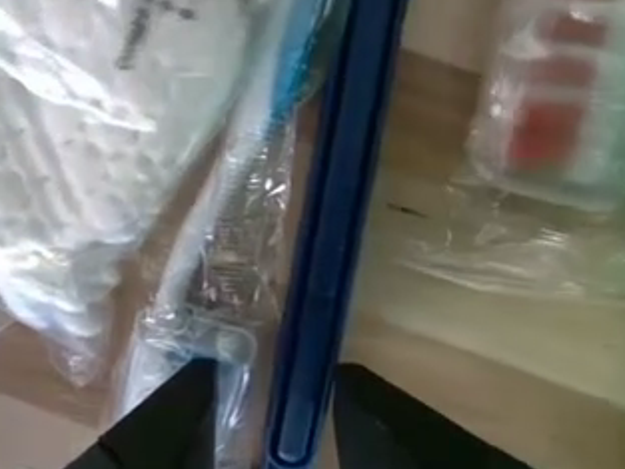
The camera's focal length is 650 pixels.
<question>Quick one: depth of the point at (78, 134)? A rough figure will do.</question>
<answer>~9cm</answer>
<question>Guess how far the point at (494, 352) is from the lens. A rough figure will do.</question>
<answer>~11cm</answer>
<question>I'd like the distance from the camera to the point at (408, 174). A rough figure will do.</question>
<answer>~11cm</answer>
